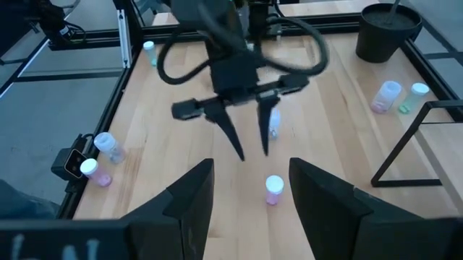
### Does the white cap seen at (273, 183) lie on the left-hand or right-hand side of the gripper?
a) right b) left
a) right

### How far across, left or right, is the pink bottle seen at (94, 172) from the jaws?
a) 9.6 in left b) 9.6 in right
a) 9.6 in left

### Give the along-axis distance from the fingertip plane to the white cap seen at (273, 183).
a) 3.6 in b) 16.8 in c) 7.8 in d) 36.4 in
c) 7.8 in

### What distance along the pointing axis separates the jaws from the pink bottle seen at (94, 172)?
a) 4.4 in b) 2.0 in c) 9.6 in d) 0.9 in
c) 9.6 in

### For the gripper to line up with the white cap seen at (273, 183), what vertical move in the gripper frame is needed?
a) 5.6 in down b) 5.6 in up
a) 5.6 in down

